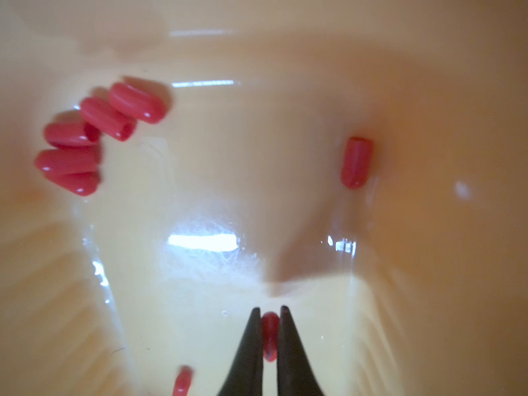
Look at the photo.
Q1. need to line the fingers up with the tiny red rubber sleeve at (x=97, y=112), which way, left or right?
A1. Left

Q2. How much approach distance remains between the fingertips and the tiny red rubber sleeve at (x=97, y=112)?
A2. Around 0.024m

